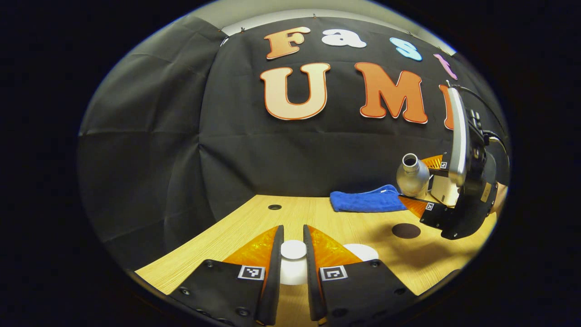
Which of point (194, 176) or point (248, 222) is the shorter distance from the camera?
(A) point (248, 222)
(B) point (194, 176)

A

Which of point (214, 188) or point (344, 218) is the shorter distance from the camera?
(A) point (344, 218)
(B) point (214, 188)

A

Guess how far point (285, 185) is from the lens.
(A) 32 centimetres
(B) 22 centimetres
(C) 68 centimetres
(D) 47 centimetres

C

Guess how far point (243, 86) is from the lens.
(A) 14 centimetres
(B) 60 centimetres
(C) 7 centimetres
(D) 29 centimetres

B

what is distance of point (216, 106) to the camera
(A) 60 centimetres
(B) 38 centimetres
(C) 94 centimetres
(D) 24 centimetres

A

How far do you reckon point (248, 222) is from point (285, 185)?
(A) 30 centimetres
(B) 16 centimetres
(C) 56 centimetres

A

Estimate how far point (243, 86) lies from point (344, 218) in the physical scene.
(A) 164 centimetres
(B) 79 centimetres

B

